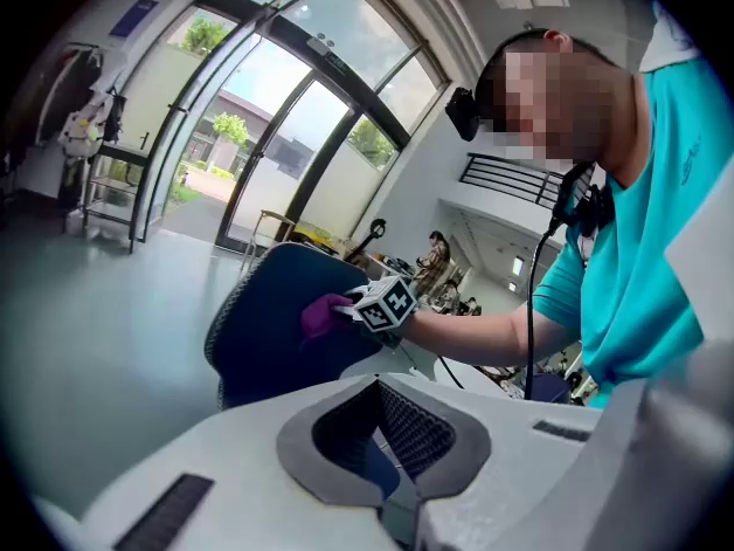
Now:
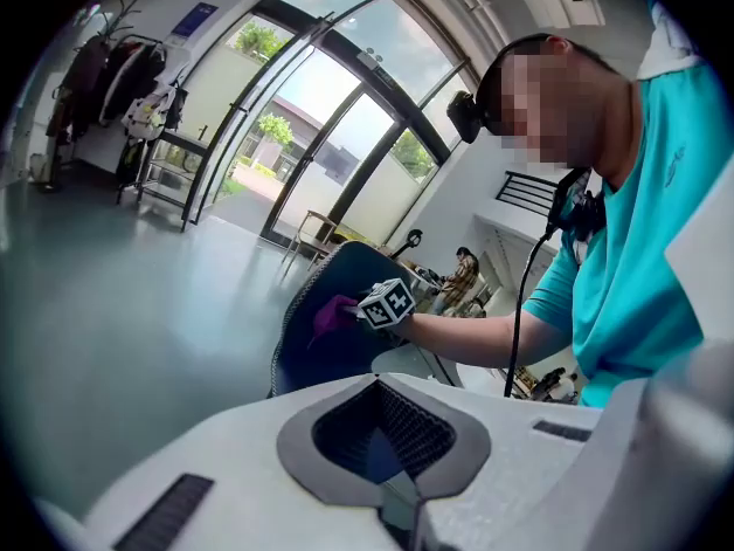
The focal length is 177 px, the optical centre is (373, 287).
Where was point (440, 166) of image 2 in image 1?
[400, 152]
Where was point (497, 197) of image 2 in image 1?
[460, 179]
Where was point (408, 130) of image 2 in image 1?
[365, 117]
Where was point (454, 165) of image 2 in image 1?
[414, 150]
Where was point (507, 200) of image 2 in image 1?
[471, 182]
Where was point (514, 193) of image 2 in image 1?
[478, 174]
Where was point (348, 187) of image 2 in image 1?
[304, 181]
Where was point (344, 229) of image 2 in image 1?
[305, 227]
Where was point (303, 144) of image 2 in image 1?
[255, 140]
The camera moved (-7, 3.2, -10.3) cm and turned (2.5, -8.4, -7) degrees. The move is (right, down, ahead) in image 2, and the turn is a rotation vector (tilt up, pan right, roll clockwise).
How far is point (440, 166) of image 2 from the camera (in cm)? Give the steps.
Match in image 1: (400, 152)
Lens distortion: too large to triangulate
Depth ~ 254.7 cm
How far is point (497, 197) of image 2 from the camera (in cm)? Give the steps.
Match in image 1: (460, 179)
Lens distortion: too large to triangulate
Depth ~ 292.3 cm
